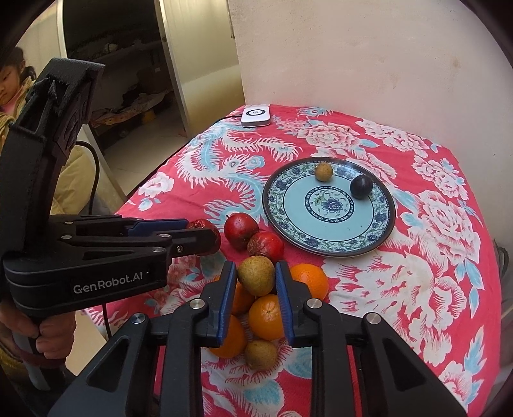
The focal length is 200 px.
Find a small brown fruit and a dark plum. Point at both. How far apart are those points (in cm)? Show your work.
Small brown fruit: at (323, 172), depth ≈ 22.0 cm
Dark plum: at (361, 186), depth ≈ 19.4 cm
Difference in the image plane ≈ 4.2 cm
Depth difference = 22.0 - 19.4 = 2.6 cm
Distance = sqrt(difference in the image plane^2 + depth difference^2) = sqrt(4.2^2 + 2.6^2) = 4.9 cm
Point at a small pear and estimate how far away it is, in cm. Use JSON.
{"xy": [261, 354], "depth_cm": 10.4}
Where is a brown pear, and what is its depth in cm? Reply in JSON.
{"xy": [256, 277], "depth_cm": 11.7}
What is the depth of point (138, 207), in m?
0.252
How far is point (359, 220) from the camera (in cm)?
18.8
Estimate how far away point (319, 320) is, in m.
0.067
